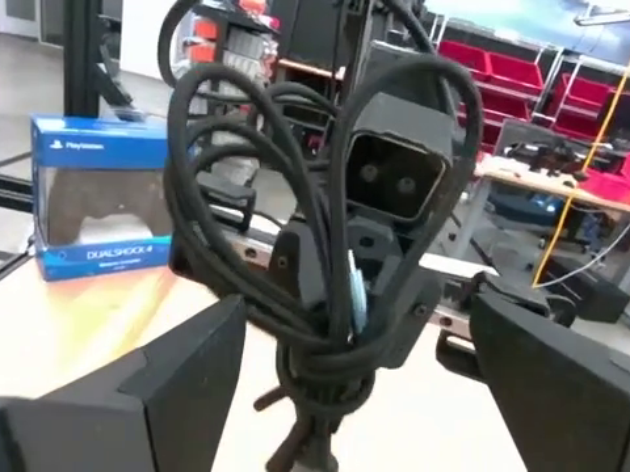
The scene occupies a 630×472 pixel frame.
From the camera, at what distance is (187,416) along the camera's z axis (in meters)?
0.071

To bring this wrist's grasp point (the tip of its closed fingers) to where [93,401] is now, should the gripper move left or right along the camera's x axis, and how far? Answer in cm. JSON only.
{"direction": "left", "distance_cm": 4.0}

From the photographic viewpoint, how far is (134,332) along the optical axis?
0.452 m

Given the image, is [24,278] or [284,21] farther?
[284,21]

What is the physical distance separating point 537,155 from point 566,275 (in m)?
0.874

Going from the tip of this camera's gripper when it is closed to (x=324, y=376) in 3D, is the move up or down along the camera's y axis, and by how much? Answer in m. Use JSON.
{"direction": "down", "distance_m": 0.023}

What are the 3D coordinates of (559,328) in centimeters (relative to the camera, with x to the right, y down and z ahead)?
(4.8, 1.8, 8.2)

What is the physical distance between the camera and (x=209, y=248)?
0.119 m

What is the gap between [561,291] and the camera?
279.7cm

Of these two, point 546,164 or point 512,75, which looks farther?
point 512,75

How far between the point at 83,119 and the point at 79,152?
52 mm

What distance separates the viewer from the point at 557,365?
0.073 m

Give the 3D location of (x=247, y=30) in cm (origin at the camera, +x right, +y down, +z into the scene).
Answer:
(-39.5, -119.9, 246.5)

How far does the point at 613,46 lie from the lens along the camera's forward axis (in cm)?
442.7

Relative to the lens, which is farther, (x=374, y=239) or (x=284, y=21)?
(x=284, y=21)

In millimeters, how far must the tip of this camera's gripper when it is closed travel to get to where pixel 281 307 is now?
24

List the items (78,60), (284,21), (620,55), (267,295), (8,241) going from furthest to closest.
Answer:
1. (620,55)
2. (284,21)
3. (8,241)
4. (78,60)
5. (267,295)

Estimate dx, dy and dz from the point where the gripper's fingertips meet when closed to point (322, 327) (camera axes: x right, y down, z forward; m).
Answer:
(-0.008, 0.008, 0.017)

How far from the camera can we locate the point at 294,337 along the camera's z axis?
12.2 centimetres

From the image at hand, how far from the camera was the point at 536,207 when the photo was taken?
10.320 ft

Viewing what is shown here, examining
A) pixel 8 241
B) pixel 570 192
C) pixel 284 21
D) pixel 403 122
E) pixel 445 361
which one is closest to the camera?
pixel 403 122

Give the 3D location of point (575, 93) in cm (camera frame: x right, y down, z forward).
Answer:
(241.3, -131.8, 389.5)

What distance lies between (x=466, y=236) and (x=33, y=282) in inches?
108.52

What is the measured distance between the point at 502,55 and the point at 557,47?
787 millimetres

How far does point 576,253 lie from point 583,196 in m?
1.587

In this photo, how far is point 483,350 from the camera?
9.9 cm

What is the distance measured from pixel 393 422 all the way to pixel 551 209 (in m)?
3.266
